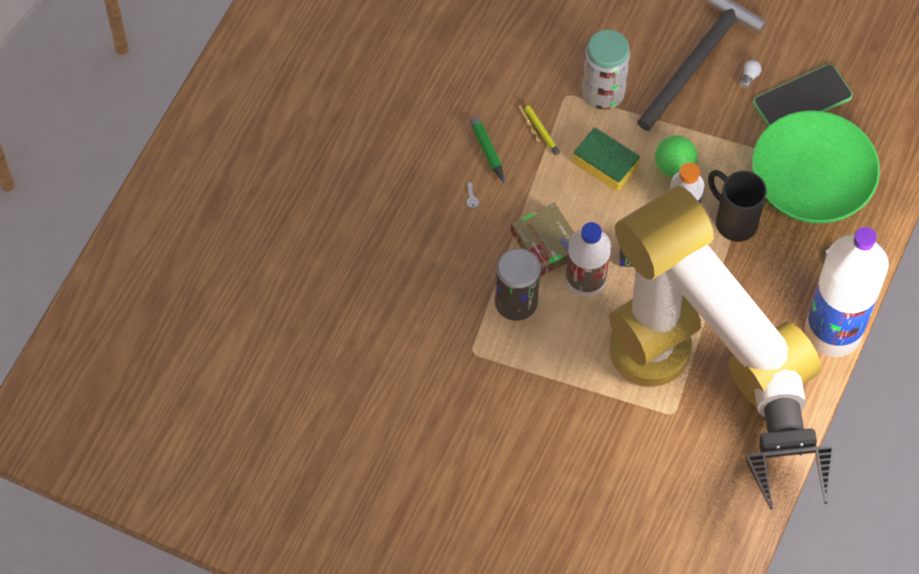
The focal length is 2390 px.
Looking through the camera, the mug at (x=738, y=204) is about 3.7m away.
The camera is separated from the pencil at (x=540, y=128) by 3.8m.
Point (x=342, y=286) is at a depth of 3.7m.
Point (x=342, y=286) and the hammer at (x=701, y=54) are 0.7m apart.
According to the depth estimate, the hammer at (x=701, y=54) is 3.8m from the camera.
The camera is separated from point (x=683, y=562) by 3.5m.
